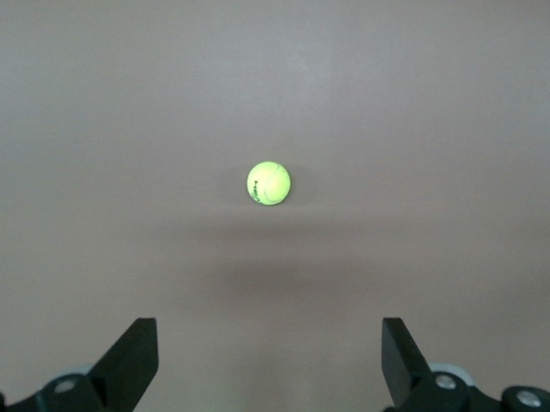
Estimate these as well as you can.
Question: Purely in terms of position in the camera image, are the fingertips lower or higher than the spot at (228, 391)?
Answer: The fingertips are higher in the camera image.

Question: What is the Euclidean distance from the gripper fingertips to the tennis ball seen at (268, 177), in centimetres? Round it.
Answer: 41 centimetres, roughly.

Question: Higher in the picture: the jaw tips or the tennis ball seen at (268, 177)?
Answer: In the picture, the tennis ball seen at (268, 177) appears higher than the jaw tips.

